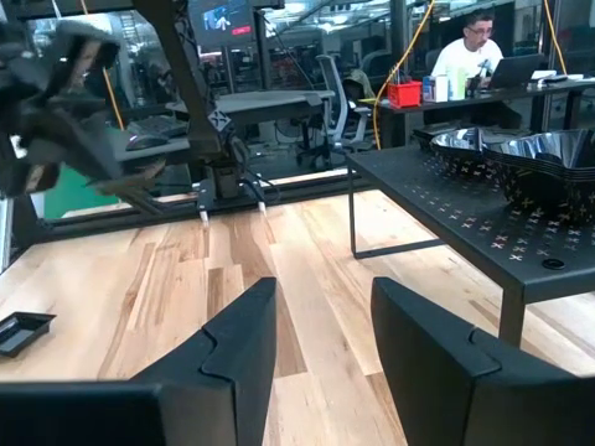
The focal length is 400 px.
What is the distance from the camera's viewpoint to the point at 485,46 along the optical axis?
2606 mm

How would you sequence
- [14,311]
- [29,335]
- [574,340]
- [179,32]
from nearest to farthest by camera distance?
[574,340]
[29,335]
[14,311]
[179,32]

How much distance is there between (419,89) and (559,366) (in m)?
2.34

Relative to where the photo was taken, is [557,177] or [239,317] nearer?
[239,317]

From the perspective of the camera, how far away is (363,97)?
10.323 feet

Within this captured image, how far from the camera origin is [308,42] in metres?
3.07

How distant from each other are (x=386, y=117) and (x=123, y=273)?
2495 millimetres

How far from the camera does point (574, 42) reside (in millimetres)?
3322

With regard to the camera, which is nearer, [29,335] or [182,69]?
[29,335]

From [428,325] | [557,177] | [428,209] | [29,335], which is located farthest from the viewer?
[29,335]

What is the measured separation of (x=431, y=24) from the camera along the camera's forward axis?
108.04 inches

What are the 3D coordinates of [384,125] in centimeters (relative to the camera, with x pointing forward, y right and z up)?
(280.2, 60.8, 67.5)

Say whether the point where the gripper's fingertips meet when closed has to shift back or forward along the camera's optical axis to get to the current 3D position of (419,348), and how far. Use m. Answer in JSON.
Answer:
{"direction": "back", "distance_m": 0.034}

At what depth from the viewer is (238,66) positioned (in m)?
1.86

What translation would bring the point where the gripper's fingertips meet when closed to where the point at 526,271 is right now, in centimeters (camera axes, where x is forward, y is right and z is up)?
(8.6, 10.1, -0.4)

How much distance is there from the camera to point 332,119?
3.29 m

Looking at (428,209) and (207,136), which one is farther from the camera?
(207,136)

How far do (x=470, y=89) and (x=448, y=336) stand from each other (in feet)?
9.22

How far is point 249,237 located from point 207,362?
0.57 meters

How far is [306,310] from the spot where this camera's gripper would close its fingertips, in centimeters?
32.5

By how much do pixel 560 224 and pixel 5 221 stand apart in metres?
0.74

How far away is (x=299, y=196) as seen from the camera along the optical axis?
2.550 feet

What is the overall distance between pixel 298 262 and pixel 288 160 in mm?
2590

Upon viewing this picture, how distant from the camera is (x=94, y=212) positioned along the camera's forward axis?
80.5 cm

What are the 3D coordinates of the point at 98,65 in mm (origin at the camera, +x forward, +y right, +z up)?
(355, -177, 140)

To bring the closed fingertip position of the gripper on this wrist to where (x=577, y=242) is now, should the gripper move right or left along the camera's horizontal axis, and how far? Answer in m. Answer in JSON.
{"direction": "right", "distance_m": 0.141}

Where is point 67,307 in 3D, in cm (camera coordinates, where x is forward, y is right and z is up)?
(48.3, -27.9, -10.3)
